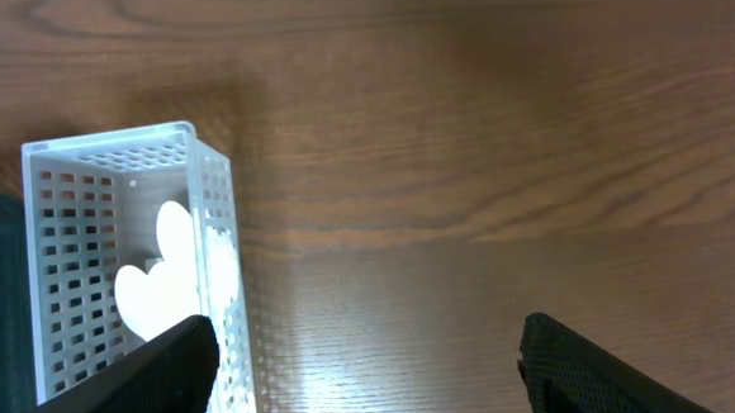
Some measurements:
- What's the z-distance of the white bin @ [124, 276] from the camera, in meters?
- 0.338m
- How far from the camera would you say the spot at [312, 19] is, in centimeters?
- 35.7cm
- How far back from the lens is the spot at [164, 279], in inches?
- 13.5in
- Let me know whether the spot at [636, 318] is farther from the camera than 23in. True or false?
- False
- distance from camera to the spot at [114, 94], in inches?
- 14.4in
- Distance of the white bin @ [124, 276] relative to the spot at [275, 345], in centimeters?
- 13.8cm
